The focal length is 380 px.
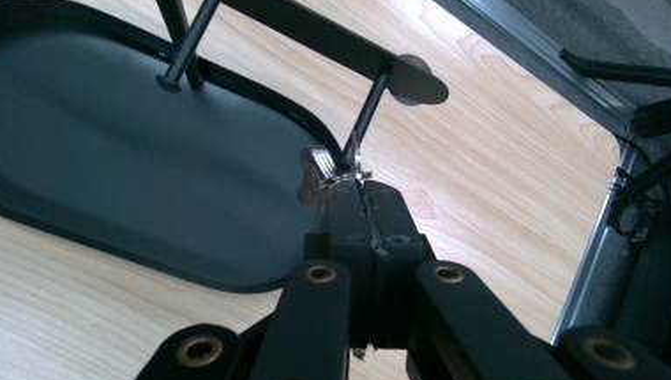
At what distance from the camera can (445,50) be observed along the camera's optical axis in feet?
1.231

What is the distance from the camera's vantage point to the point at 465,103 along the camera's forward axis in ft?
1.233

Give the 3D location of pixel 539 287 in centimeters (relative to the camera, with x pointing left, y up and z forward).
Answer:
(-20.2, -9.6, 38.1)

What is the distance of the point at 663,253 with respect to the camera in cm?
115.3

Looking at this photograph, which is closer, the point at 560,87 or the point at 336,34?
the point at 336,34

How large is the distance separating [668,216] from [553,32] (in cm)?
68.0

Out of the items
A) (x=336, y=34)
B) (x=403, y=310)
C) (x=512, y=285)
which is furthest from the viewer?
(x=512, y=285)

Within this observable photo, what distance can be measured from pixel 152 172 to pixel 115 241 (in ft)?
0.189

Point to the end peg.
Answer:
(366,114)

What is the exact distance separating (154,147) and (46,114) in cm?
7.7

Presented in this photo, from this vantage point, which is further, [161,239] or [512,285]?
[512,285]

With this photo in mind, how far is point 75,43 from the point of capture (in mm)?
284

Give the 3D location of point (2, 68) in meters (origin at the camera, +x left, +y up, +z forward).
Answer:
(0.239, 0.088, 0.270)

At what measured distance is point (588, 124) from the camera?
419 mm

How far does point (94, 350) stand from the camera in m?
0.272

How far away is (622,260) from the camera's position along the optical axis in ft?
4.005

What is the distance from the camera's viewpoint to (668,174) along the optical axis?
3.693 ft

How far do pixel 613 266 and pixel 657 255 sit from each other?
11.6 centimetres
